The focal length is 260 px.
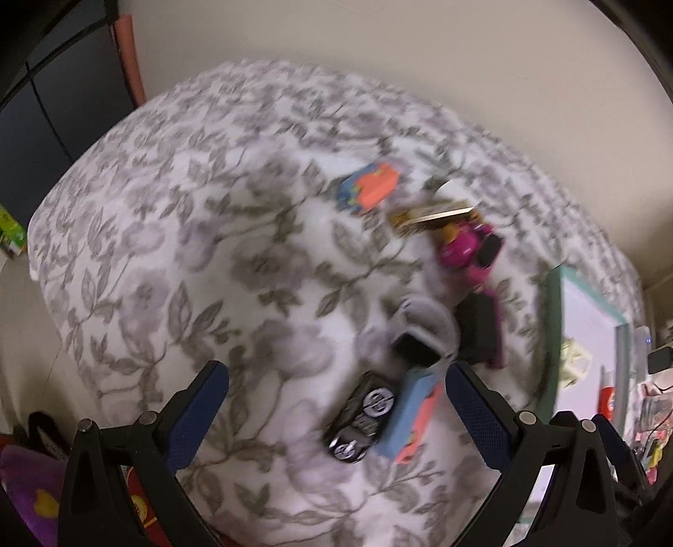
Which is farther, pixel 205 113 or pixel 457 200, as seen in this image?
pixel 205 113

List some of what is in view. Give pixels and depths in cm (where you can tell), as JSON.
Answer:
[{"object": "pink watch", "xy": [469, 248], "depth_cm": 20.9}, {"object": "gold pack", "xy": [429, 217], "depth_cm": 22.6}, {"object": "black block", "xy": [478, 333], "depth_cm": 17.2}, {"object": "dark cabinet", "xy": [59, 97]}]

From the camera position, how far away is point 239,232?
233 mm

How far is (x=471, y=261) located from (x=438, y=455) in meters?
0.169

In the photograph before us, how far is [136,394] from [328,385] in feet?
0.564

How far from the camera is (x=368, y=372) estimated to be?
181 millimetres

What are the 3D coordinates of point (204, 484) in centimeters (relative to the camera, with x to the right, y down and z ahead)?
(-10.3, 15.5, 14.1)

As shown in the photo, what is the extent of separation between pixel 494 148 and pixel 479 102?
0.362ft

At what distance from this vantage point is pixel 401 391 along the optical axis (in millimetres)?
166

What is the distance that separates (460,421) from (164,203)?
0.379 m

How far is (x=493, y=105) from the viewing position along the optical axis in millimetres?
333

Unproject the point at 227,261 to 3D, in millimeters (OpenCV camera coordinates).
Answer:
(-98, -25, 220)

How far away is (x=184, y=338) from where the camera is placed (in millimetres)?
189

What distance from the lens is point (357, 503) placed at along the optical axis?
149 mm

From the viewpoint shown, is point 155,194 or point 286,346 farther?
point 155,194

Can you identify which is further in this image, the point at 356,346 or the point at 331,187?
the point at 331,187

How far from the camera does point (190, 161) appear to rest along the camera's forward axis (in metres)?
0.272

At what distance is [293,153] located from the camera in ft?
0.901
